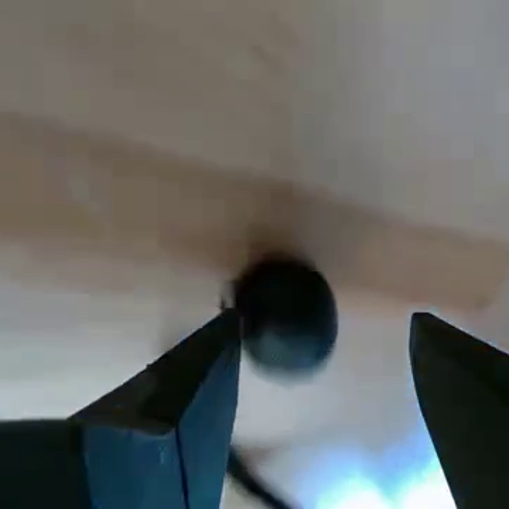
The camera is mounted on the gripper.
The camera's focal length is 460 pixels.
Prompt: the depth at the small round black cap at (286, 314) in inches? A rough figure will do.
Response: approx. 5 inches

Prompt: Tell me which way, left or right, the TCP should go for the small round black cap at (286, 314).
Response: left

